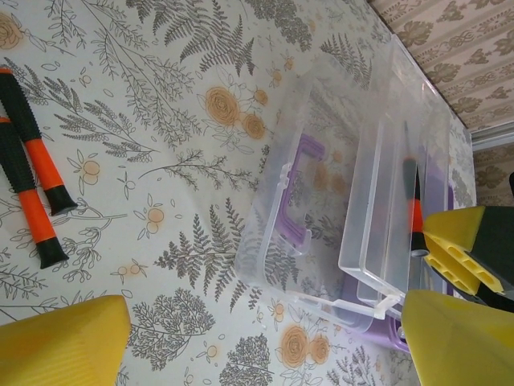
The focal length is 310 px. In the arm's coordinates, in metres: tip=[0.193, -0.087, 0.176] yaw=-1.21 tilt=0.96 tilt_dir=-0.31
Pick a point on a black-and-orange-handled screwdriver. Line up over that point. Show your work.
Black-and-orange-handled screwdriver: at (13, 100)
Spot straight below the gripper: (107, 289)
Offset right in the picture ≈ -0.069 m
Offset up in the picture ≈ 0.115 m
Picture right, in the arm's axes = (cos(yaw), sin(yaw)) = (cos(-1.21), sin(-1.21)) = (0.353, -0.936)
Picture up, in the arm's axes = (-sin(yaw), cos(yaw)) = (0.936, 0.353)
Move = offset right × picture right + offset up × picture up = -0.069 × (0.353, -0.936) + 0.115 × (0.936, 0.353) = (0.083, 0.105) m
Target = tip + move = (0.193, -0.087) + (0.083, 0.105) = (0.276, 0.018) m
Distance to move = √(0.083² + 0.105²) = 0.134 m
Lined up already (within 0.02 m)? 0.134 ≥ 0.02, so no
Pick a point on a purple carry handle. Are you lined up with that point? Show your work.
Purple carry handle: at (291, 231)
Spot straight below the gripper: (107, 289)
Offset right in the picture ≈ 0.172 m
Offset up in the picture ≈ 0.052 m
Picture right, in the arm's axes = (cos(yaw), sin(yaw)) = (cos(-1.21), sin(-1.21)) = (0.353, -0.936)
Picture up, in the arm's axes = (-sin(yaw), cos(yaw)) = (0.936, 0.353)
Move = offset right × picture right + offset up × picture up = 0.172 × (0.353, -0.936) + 0.052 × (0.936, 0.353) = (0.109, -0.143) m
Target = tip + move = (0.193, -0.087) + (0.109, -0.143) = (0.302, -0.230) m
Distance to move = √(0.109² + (-0.143)²) = 0.180 m
Lined up (within 0.02 m)? 0.180 ≥ 0.02, so no
